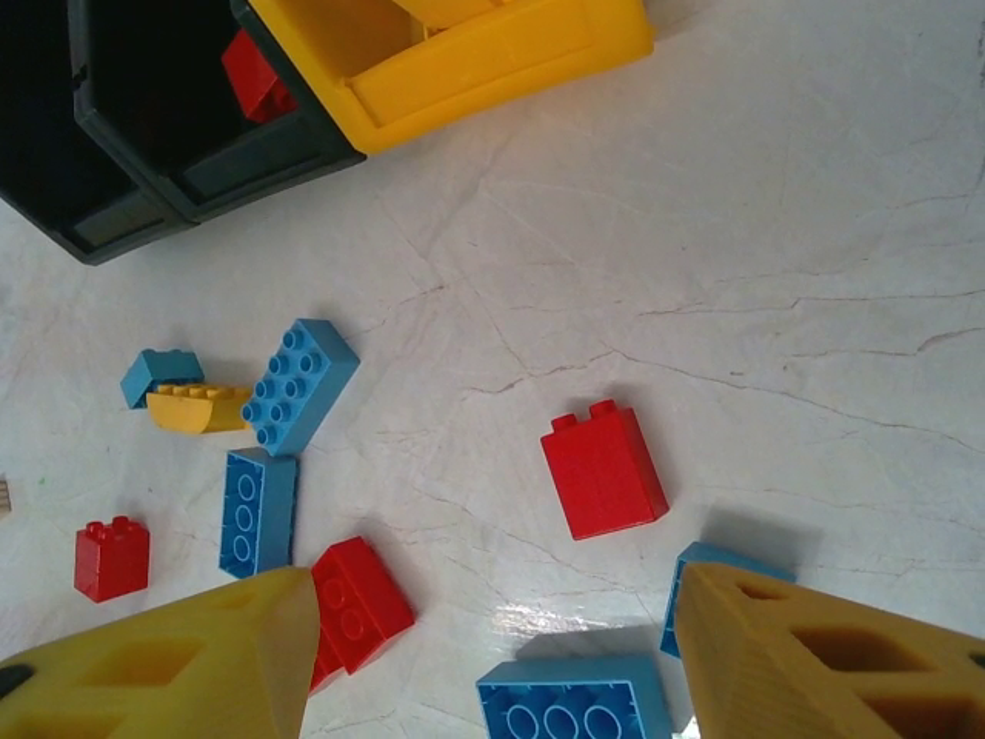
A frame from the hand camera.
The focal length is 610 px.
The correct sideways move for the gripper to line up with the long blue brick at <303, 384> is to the left.
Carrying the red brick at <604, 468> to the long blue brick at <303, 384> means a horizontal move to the left in the frame.
